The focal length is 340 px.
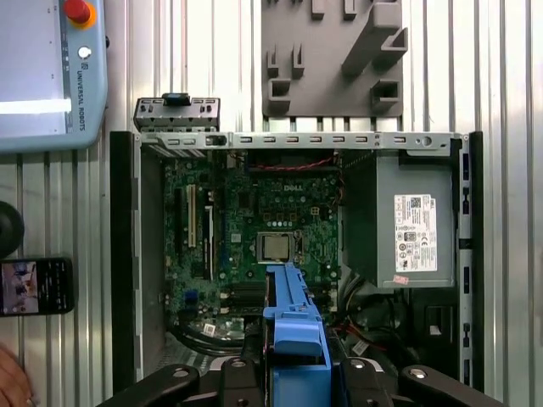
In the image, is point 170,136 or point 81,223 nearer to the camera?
point 170,136

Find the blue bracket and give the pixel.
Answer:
[293,315]

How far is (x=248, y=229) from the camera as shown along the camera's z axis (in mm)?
469

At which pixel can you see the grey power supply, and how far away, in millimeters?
[414, 223], 335 millimeters

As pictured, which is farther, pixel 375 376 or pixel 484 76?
pixel 484 76

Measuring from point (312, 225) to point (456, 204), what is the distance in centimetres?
19.2

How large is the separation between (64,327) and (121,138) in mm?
331

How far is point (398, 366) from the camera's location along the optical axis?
1.332 feet

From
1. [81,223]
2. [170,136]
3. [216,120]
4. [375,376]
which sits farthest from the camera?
[81,223]

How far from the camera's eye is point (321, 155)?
13.18 inches

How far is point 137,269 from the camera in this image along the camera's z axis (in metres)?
0.32

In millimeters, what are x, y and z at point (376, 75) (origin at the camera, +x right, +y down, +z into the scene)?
(152, -192, 487)

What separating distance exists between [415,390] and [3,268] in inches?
21.94

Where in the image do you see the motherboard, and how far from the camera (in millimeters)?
(272, 221), 466 millimeters

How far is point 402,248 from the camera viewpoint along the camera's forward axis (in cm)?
33.5

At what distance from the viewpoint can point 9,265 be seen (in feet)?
1.53

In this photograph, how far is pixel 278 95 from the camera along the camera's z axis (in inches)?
18.50

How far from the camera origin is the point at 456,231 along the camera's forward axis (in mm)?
333

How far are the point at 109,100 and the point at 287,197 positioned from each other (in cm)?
29.5

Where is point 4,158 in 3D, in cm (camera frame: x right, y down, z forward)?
(-38.3, -7.0, 47.6)
